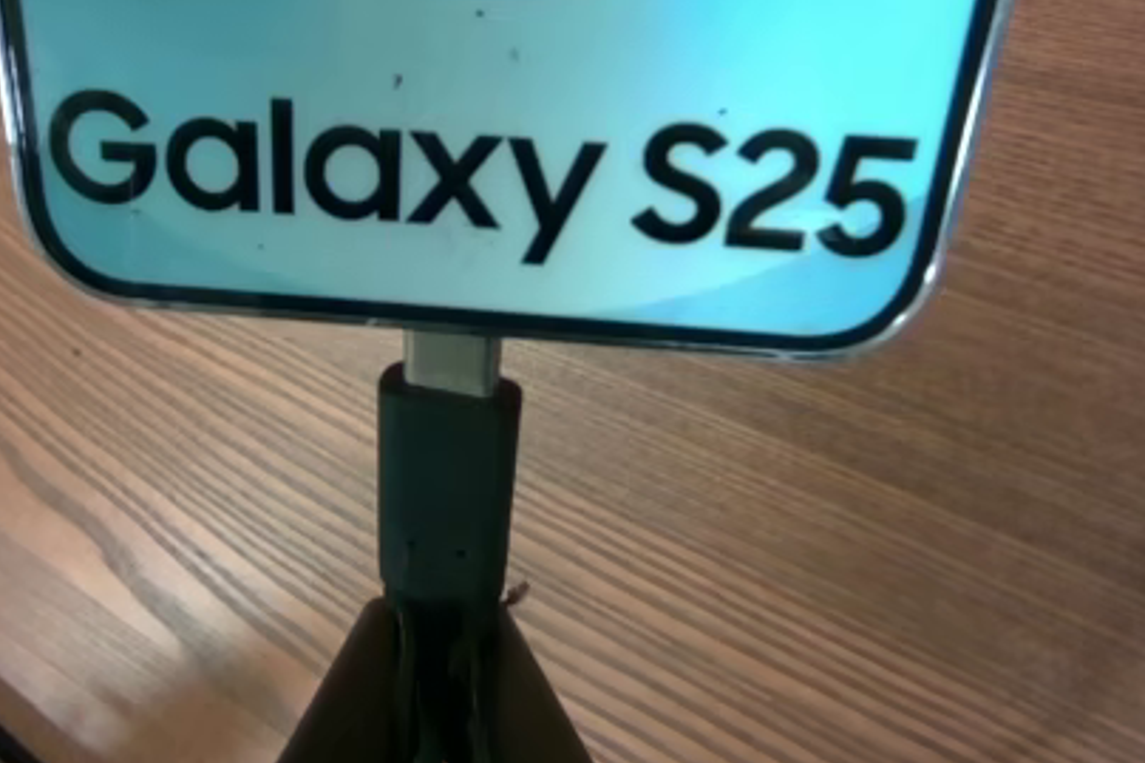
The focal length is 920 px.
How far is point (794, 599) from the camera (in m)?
0.296
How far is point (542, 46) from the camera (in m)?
0.063
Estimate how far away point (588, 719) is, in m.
0.320
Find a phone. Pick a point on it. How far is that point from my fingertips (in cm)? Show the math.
Where the fingertips would meet: pixel (436, 641), depth ≈ 9.5 cm
Phone: pixel (483, 63), depth ≈ 6.4 cm
Ahead = object depth − fingertip depth = 6.4 − 9.5 = -3.1 cm
Right of the fingertips ≈ 0.3 cm
Down from the fingertips ≈ -5.2 cm
Distance = √(ahead² + right² + down²) = √((-3.1)² + 0.3² + (-5.2)²) = 6.1 cm
